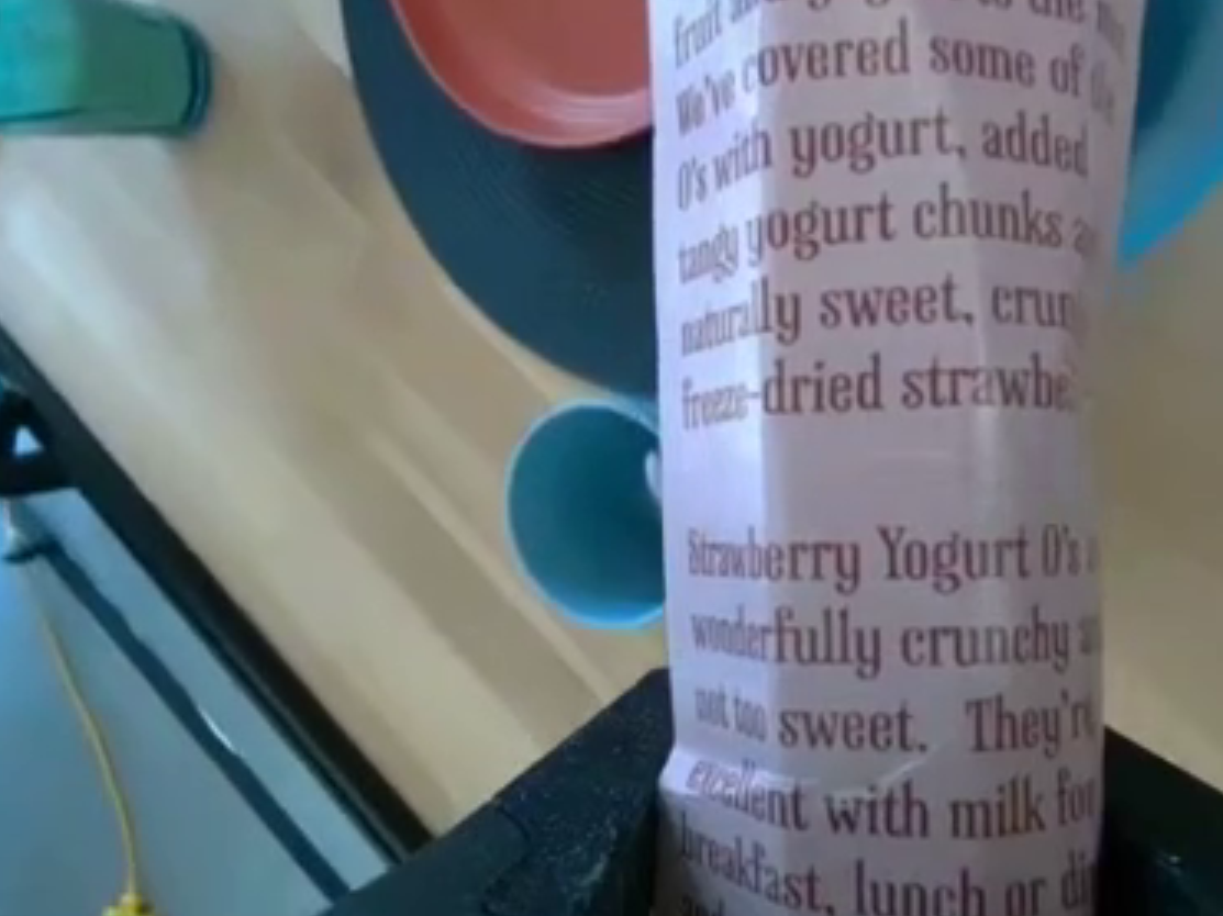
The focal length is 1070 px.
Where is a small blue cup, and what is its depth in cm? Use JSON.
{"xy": [578, 492], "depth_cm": 39.8}
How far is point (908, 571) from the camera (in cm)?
6.3
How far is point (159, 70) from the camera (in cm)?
52.1
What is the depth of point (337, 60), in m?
0.504
